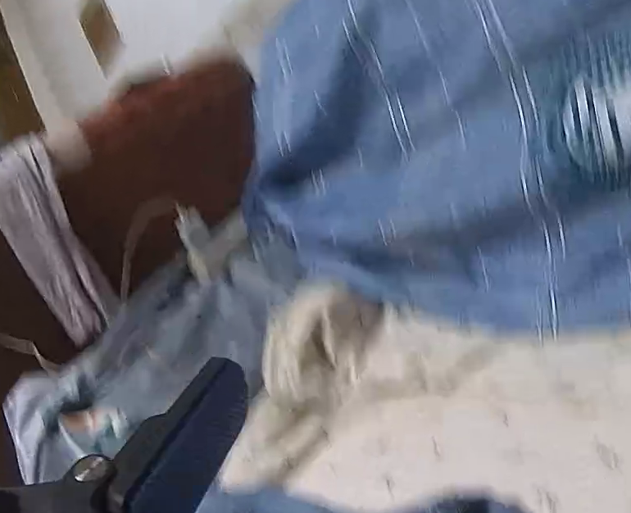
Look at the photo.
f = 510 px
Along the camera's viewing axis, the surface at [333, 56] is 56.3 centimetres out.
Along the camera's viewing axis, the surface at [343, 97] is 56.8 centimetres out.
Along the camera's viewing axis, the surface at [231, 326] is 63.4 centimetres out.
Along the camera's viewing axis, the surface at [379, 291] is 55.6 centimetres out.
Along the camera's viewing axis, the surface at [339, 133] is 59.9 centimetres out.
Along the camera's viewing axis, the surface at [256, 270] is 70.0 centimetres out.
